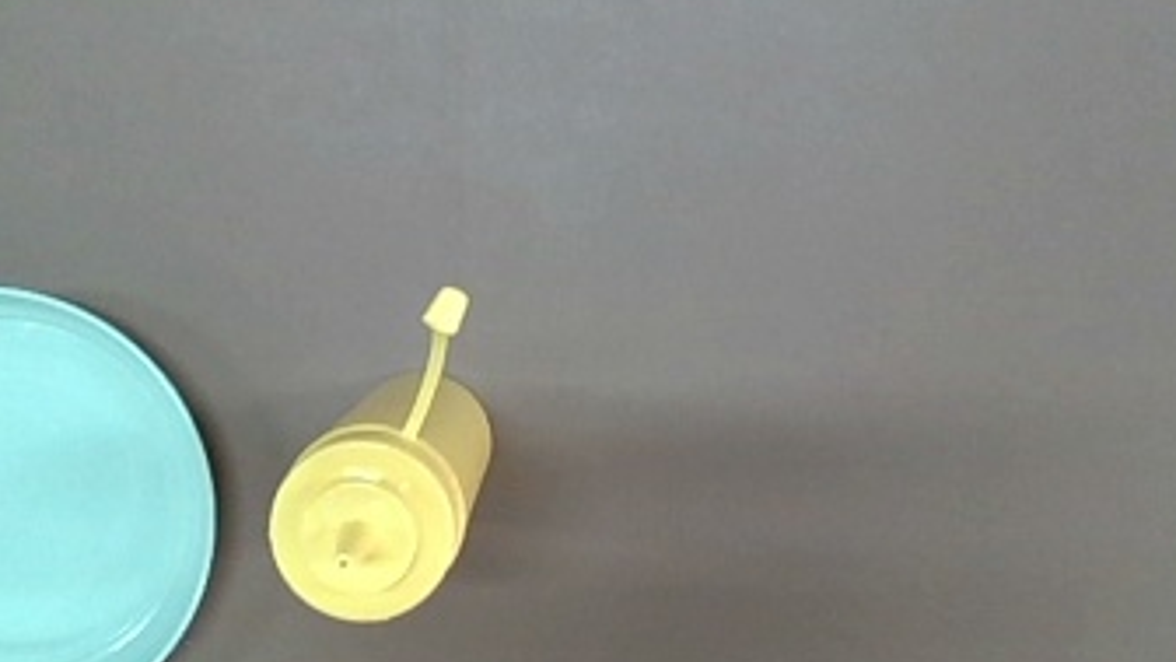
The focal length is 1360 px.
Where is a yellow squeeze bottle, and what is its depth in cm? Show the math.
Location: (372, 506)
Opposite edges: (347, 416), (467, 518)
Size in pixels = √((467 − 347)² + (518 − 416)²) = 157 px
Actual size ≈ 5.3 cm
Depth = focal length × actual size / size in pixels = 1360 × 5.3 / 157 = 45.9 cm
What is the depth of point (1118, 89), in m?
0.590
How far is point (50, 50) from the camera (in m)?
0.597
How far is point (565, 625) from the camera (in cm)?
61.2
